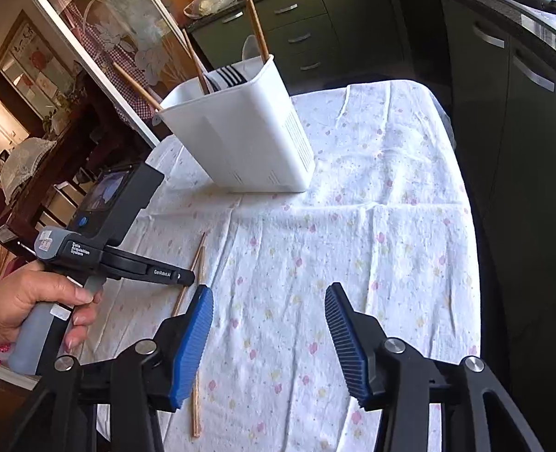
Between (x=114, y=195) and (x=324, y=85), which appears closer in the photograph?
(x=114, y=195)

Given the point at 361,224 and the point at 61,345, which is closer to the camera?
the point at 61,345

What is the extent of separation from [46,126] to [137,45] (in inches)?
58.37

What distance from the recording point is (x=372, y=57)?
1586 millimetres

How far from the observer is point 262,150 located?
0.296 meters

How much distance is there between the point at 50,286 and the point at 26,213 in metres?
1.790

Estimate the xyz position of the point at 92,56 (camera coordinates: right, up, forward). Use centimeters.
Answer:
(-79.7, 74.2, 87.7)

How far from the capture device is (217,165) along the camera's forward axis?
0.348 m

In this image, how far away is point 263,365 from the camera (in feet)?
0.800

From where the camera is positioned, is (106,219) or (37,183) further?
(37,183)

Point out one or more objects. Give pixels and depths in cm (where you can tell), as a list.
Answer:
- cloth-covered table (360, 242): 27.8 cm
- holder (240, 135): 28.4 cm
- chopsticks (181, 297): 32.5 cm
- glass cabinet door (97, 2)

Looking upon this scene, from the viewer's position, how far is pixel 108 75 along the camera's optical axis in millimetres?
977

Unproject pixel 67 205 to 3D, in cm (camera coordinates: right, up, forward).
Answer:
(-239.9, 22.9, 259.8)

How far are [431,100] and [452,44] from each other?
23.37 inches

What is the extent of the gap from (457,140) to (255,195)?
0.986m

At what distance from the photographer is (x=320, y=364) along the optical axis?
225 mm

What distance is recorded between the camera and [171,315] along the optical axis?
318 millimetres

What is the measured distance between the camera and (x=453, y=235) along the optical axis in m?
0.237
